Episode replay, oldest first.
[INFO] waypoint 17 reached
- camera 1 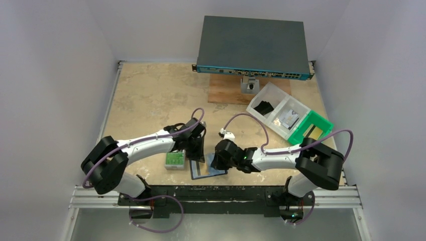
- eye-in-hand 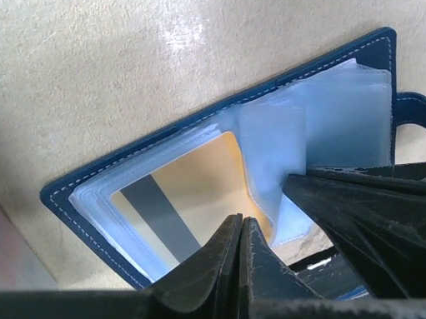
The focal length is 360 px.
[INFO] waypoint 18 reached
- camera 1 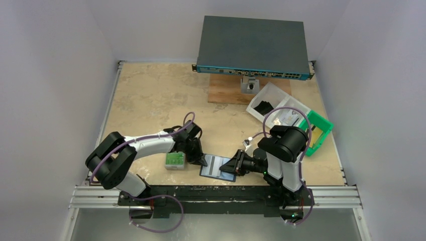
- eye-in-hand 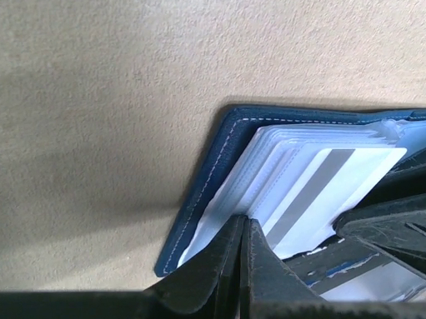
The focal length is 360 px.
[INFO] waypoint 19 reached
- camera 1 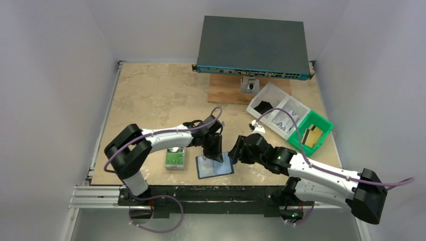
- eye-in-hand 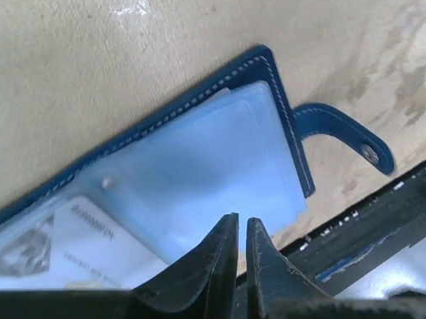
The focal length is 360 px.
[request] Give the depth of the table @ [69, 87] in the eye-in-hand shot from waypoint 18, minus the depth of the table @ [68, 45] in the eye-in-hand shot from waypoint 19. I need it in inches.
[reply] -0.9
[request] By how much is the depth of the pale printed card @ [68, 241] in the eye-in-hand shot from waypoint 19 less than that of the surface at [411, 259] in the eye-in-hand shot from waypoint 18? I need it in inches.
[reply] 1.7
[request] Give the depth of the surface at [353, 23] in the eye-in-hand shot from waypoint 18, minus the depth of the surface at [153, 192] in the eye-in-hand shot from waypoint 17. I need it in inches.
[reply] -1.7
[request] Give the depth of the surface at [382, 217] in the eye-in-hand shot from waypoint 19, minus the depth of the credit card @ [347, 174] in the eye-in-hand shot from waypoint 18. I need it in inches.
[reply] 4.9
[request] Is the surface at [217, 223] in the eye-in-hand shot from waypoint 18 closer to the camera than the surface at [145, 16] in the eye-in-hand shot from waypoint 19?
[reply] No
